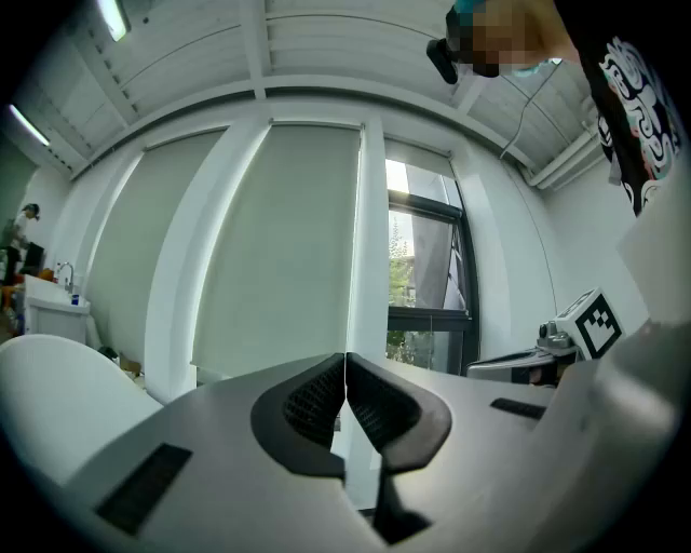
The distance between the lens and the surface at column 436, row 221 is 47.6 in.
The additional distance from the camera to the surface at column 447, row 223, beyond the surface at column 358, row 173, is 9.4 in.
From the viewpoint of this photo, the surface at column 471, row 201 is 40.4 in away.
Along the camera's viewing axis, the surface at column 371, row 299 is 25.5 in out.
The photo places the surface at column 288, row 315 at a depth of 30.1 in.
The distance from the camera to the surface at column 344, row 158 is 39.0 in.
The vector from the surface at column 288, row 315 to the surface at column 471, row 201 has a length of 59.4 in.
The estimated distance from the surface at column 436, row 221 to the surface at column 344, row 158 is 34.4 in.
